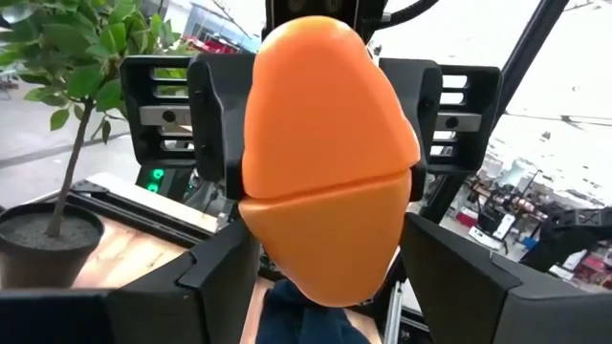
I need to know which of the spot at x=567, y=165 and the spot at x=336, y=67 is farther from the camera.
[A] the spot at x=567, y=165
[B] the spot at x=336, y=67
[A]
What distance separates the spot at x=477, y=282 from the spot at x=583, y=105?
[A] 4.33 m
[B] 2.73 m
[A]
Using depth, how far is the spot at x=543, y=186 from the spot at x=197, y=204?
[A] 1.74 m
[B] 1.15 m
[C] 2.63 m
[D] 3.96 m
[D]
